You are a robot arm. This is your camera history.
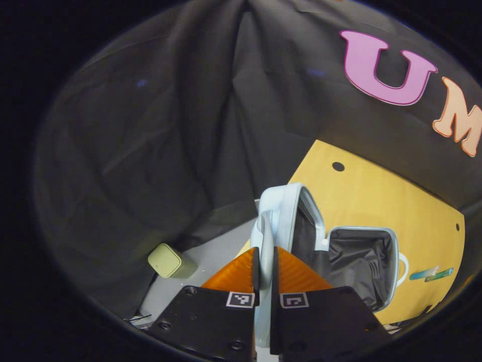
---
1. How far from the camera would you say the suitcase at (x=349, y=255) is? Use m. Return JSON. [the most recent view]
{"value_m": 0.262}
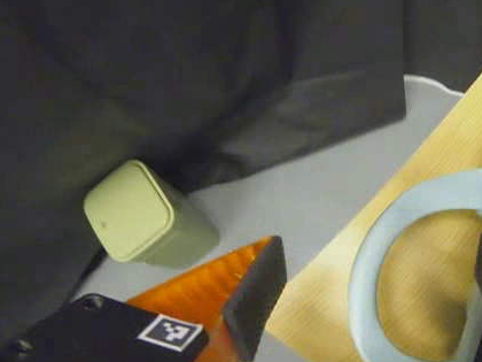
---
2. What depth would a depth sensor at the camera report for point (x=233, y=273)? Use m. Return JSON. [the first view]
{"value_m": 0.092}
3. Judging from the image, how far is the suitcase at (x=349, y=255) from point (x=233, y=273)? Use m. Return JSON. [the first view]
{"value_m": 0.322}
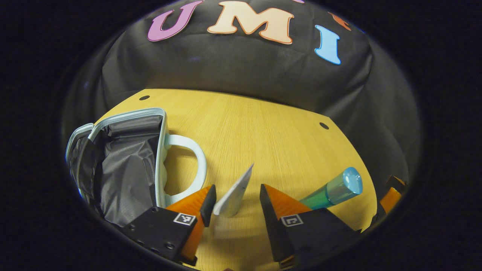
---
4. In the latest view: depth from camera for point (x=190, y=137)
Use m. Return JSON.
{"value_m": 0.265}
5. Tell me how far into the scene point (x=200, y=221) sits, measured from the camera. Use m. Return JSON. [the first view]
{"value_m": 0.876}
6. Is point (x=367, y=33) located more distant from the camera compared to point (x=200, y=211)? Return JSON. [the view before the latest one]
{"value": false}
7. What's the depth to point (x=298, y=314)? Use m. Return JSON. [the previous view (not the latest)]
{"value_m": 0.197}
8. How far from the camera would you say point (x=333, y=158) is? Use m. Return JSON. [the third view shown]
{"value_m": 0.276}
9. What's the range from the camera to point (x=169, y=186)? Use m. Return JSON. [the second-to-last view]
{"value_m": 0.779}
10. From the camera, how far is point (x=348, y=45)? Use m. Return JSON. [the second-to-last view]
{"value_m": 0.667}
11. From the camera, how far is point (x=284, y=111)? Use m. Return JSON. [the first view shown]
{"value_m": 0.605}
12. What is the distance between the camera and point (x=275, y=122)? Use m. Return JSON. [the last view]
{"value_m": 0.375}
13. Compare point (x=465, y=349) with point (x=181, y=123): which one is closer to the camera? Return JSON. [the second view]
{"value": "point (x=465, y=349)"}
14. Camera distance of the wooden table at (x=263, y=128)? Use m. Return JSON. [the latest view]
{"value_m": 0.341}
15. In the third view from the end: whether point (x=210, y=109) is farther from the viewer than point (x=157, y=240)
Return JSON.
{"value": false}
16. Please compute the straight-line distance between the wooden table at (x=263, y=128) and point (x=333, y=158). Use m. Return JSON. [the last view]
{"value_m": 0.243}
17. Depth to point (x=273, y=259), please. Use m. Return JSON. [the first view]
{"value_m": 0.110}
